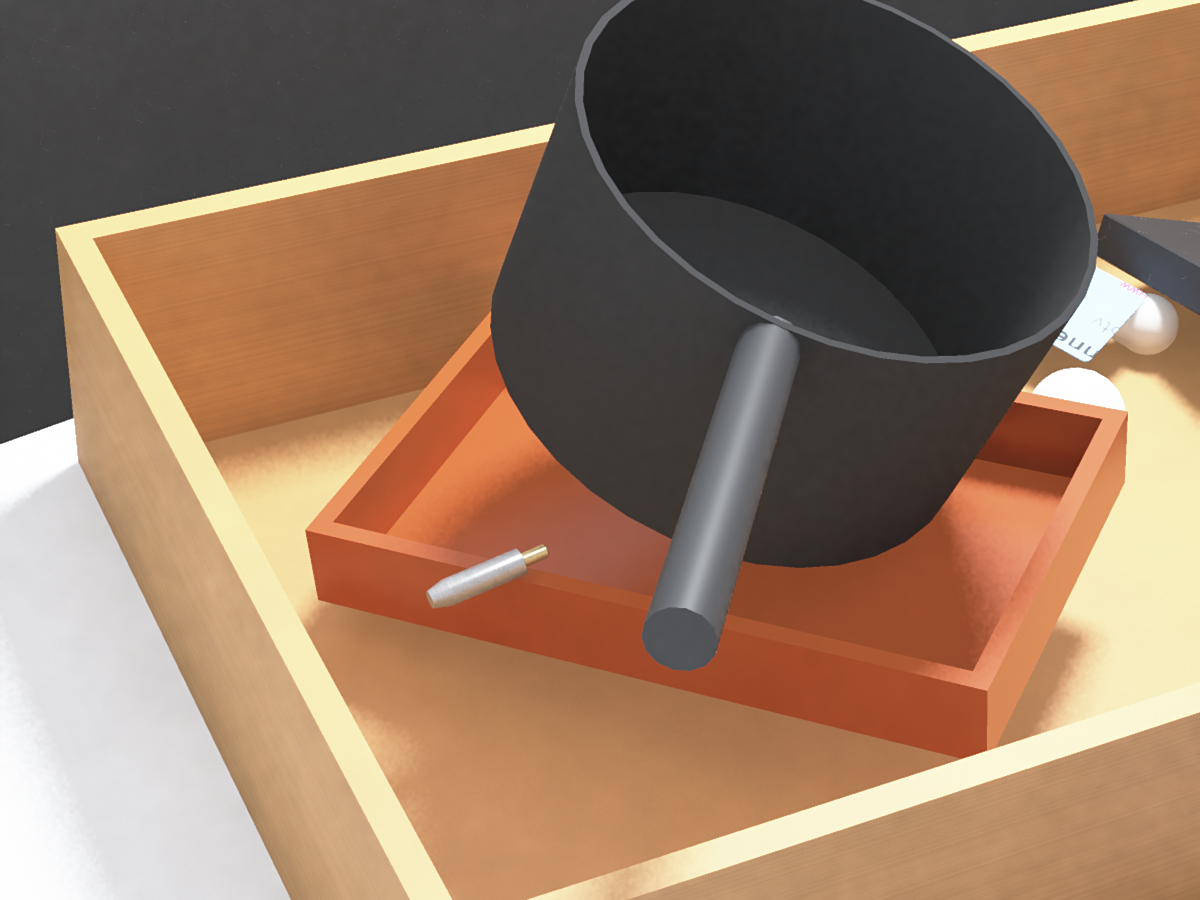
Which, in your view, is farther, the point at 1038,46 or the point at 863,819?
the point at 1038,46

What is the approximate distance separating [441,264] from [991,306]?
24.4cm

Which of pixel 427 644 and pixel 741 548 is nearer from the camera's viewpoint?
pixel 741 548

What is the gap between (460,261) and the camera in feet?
3.744

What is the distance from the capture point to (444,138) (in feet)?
4.946

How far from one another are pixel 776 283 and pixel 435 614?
19.2 centimetres

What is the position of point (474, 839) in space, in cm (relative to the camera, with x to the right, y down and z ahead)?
(-4.6, 14.3, 97.4)

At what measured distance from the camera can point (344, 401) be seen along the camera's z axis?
1161 mm

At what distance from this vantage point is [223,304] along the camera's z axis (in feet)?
3.608

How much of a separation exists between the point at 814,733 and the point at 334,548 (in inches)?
7.78

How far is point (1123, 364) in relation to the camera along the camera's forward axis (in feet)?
3.991

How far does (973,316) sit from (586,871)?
0.879 feet

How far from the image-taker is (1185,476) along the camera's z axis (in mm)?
1157

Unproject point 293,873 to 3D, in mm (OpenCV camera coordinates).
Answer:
(-108, 149, 938)

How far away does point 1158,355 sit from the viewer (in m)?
1.223

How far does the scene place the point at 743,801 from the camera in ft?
3.267

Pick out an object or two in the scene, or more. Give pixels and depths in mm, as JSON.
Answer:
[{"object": "pot", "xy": [814, 227], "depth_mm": 1092}]

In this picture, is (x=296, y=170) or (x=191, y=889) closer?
(x=191, y=889)
